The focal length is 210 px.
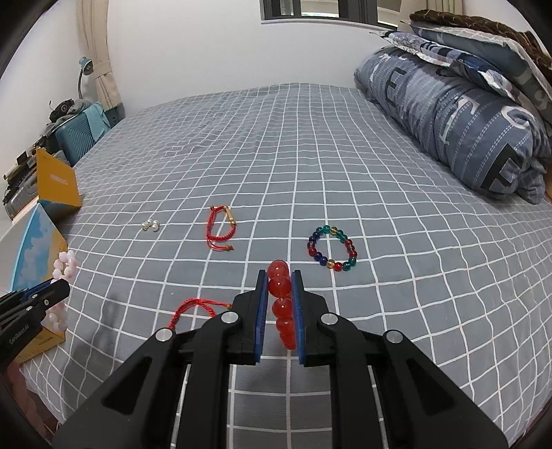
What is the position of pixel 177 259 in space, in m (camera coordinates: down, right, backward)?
(0.045, -0.136, -0.251)

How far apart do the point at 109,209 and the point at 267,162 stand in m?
0.373

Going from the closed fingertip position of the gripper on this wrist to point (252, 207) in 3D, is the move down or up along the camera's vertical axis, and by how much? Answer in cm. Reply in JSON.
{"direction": "up", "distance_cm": 6.4}

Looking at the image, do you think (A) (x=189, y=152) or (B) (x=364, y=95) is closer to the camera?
(A) (x=189, y=152)

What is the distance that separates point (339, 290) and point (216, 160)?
40.9 centimetres

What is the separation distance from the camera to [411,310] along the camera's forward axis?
184 mm

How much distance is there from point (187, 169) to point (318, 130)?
0.387 meters

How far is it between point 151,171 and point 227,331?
21.56 inches

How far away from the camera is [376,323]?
0.181 meters

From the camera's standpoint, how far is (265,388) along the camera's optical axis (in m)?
0.146

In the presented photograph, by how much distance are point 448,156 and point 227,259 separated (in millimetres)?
543

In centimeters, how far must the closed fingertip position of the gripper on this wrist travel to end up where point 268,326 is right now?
8.7

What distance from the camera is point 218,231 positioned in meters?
0.287

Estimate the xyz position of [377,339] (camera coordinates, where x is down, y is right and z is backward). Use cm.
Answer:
(4.2, 3.5, -6.4)

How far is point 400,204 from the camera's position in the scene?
1.012ft

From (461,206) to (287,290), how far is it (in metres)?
0.375

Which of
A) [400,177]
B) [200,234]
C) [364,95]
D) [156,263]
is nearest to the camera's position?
[156,263]

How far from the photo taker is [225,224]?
29.8 cm

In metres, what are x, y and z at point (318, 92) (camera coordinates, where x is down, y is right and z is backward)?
(-0.595, 0.164, -0.816)

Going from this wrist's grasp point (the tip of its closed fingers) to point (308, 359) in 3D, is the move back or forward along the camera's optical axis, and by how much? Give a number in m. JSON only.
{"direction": "back", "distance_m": 0.069}

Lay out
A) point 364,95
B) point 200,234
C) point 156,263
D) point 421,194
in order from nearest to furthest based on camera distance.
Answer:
point 156,263
point 200,234
point 421,194
point 364,95

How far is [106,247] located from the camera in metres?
0.269

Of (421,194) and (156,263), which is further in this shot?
(421,194)

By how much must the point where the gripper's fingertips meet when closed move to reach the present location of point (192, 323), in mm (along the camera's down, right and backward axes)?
(65, -94, -61)

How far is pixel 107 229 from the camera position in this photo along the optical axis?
302 millimetres

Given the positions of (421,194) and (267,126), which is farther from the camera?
(267,126)

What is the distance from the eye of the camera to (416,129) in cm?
48.1
